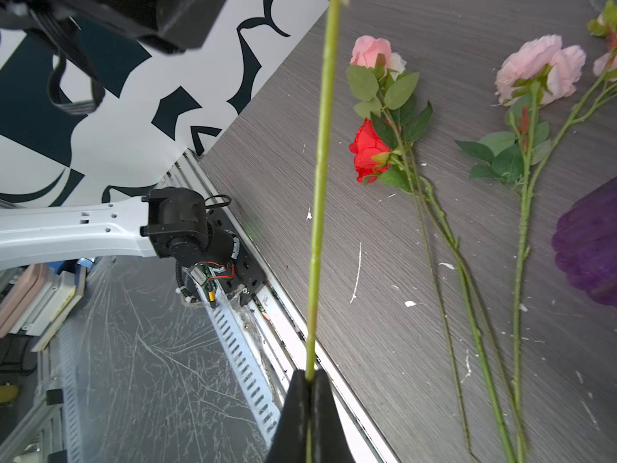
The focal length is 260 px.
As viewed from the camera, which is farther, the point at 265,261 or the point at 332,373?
the point at 265,261

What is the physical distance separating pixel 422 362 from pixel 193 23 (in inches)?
13.10

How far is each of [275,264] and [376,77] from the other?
0.968 ft

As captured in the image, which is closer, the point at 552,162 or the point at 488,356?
the point at 488,356

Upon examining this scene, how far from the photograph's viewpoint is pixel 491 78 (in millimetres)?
356

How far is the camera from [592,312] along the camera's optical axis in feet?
0.789

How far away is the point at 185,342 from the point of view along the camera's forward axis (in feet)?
1.438

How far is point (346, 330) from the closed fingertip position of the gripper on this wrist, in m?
0.254

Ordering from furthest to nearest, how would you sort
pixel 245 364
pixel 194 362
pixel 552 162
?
pixel 194 362
pixel 245 364
pixel 552 162

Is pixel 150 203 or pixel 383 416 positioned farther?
pixel 150 203

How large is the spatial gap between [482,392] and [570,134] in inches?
11.17

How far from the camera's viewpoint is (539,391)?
0.783ft

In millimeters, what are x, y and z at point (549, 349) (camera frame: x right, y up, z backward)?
(230, -105, -245)

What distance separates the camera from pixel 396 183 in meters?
0.324

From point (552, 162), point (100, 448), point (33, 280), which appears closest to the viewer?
point (552, 162)

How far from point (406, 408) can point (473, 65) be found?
43.4cm

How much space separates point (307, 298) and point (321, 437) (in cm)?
31.4

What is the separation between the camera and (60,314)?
24.33 inches

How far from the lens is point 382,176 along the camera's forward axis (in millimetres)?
329

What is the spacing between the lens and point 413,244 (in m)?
0.331

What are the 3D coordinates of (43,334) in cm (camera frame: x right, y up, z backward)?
(-64.2, -23.3, -62.6)

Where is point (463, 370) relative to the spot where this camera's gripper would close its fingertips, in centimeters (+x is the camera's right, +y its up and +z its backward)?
(16.2, -8.5, -17.4)

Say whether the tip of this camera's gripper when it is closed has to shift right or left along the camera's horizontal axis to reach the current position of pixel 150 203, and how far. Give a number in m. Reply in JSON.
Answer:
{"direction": "left", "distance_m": 0.205}

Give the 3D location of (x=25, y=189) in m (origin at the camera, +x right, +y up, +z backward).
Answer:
(-0.554, 0.078, -0.509)

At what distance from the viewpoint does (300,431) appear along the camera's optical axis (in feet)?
0.208

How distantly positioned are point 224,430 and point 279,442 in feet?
1.242

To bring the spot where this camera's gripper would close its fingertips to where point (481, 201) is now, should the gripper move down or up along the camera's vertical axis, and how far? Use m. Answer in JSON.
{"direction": "up", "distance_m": 0.085}
